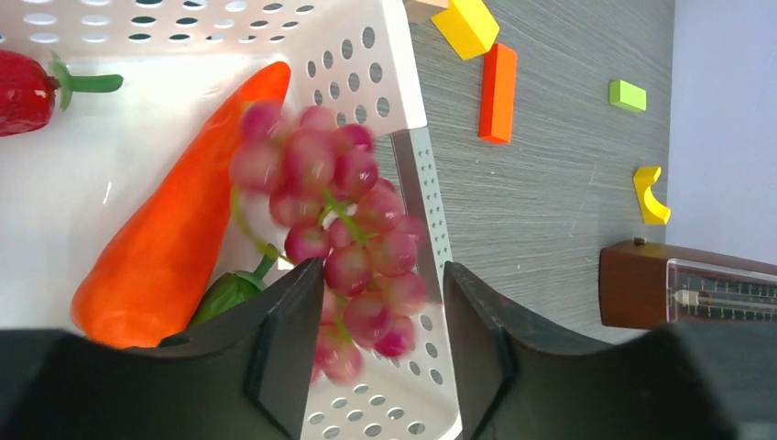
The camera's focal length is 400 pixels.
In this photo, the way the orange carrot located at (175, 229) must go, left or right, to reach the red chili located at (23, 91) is left.
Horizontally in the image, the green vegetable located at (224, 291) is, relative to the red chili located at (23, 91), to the right.
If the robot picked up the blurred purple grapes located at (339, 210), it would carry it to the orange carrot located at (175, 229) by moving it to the left in the frame.
